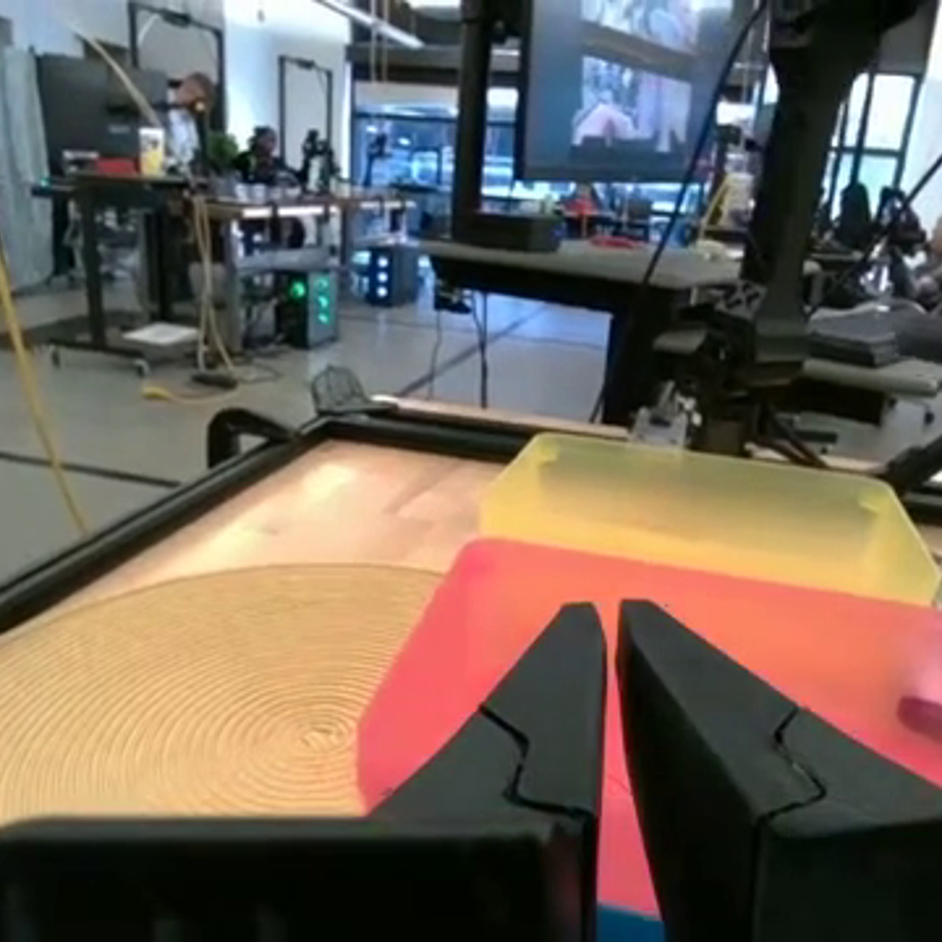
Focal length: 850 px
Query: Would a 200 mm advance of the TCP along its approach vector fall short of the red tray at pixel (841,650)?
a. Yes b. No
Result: a.
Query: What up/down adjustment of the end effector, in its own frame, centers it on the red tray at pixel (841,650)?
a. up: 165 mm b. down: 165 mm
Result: b.
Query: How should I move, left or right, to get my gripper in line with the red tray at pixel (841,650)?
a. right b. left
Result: a.
